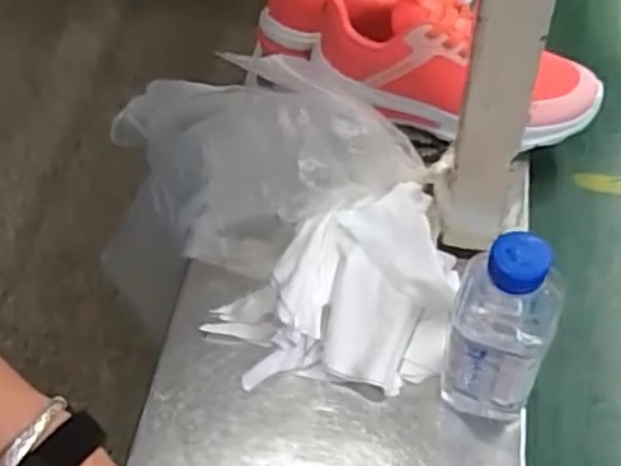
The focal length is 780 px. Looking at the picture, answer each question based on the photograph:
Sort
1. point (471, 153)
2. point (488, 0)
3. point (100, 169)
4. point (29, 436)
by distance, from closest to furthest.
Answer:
point (29, 436), point (488, 0), point (471, 153), point (100, 169)

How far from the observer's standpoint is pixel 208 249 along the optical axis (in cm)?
63.4

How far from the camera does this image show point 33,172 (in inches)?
65.16

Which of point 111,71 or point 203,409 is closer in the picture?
point 203,409

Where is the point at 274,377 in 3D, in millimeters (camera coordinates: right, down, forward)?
(-26, 106, 566)

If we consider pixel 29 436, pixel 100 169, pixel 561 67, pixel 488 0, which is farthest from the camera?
pixel 100 169

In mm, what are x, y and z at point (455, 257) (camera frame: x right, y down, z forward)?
(111, 19, 605)

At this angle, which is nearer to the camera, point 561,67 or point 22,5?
point 561,67

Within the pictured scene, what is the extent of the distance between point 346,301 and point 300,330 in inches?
1.55

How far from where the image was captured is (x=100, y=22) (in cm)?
196.8

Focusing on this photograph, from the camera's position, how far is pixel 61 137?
1.658 metres

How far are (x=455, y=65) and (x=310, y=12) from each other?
0.145 m

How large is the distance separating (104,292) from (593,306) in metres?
1.009

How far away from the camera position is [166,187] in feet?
2.290

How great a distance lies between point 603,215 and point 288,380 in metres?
0.307

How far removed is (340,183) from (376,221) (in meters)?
0.042

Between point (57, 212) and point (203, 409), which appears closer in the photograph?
point (203, 409)

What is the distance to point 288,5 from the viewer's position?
708mm

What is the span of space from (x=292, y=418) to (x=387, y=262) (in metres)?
0.131

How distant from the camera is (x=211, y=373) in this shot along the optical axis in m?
0.578

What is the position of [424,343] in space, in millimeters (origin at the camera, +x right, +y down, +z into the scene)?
(82, 80, 567)

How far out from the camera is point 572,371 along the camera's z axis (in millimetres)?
584

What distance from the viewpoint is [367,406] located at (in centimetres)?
55.1
